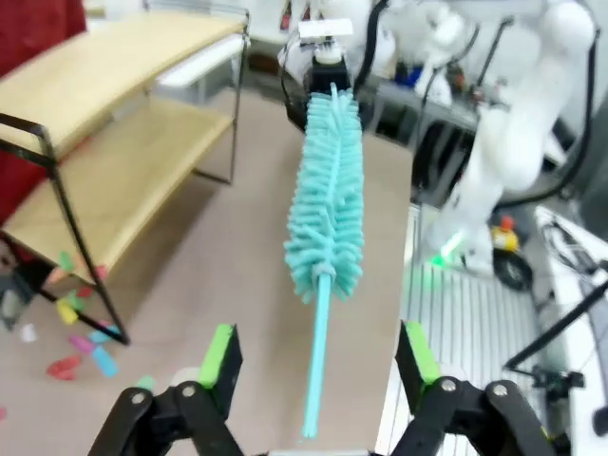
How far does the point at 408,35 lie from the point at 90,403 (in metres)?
3.412

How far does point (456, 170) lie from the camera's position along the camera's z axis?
1.950m

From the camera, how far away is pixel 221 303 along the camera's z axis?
53.7cm

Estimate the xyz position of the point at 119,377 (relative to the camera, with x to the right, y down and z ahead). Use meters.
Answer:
(-0.275, 0.207, 0.414)

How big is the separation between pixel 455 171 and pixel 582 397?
5.291 ft

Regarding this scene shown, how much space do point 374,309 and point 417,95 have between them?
4.966 feet

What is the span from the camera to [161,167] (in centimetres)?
48.1

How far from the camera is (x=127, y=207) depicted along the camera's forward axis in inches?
16.41

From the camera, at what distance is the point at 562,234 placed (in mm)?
956

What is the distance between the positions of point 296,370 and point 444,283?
0.529 m

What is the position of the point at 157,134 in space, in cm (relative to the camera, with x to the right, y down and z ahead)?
(-25.9, -16.9, 53.0)

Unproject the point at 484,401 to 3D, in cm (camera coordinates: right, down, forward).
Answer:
(5.4, 5.1, 8.8)

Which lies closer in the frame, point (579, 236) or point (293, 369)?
point (293, 369)

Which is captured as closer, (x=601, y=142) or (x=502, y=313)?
(x=502, y=313)

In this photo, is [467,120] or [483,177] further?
[467,120]

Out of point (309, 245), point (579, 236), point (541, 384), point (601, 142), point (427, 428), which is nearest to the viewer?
point (427, 428)

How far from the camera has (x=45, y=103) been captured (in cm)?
24.2

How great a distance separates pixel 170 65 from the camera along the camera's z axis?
326mm

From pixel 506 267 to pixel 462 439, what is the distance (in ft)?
1.821

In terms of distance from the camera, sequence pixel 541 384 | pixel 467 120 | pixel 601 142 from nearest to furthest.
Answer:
pixel 541 384
pixel 467 120
pixel 601 142

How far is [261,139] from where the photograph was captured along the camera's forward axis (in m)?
0.856

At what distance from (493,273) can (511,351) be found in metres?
0.247

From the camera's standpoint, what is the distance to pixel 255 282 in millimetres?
579
